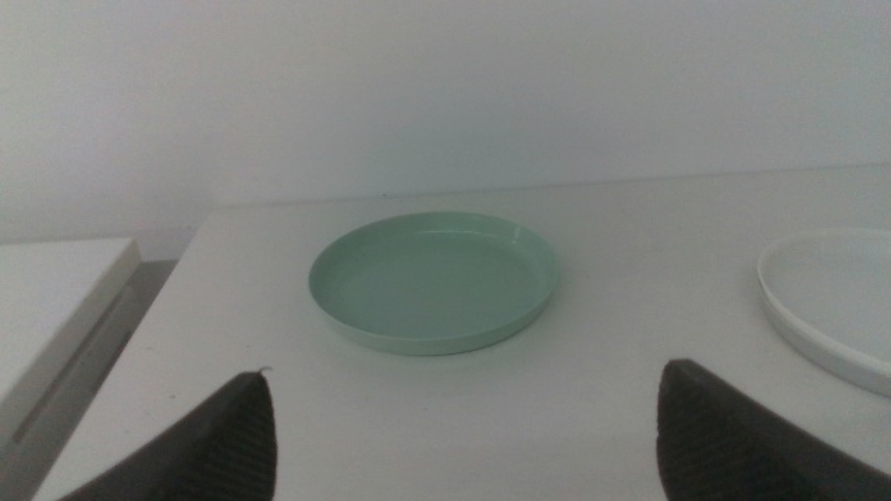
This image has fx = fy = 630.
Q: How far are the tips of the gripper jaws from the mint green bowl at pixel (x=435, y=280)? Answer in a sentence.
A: Measured at the fingertips, my distance to the mint green bowl is 36.4cm.
